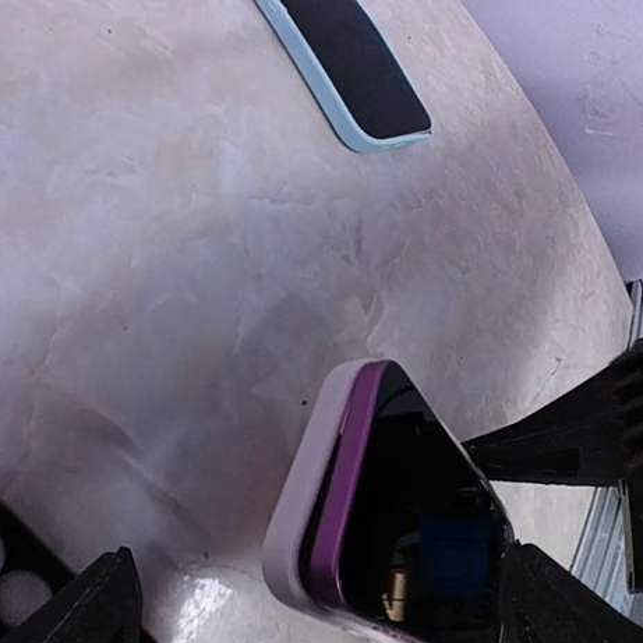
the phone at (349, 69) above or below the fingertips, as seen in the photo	above
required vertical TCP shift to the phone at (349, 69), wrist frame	109 mm up
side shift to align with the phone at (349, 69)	18 mm right
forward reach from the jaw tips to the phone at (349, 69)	193 mm
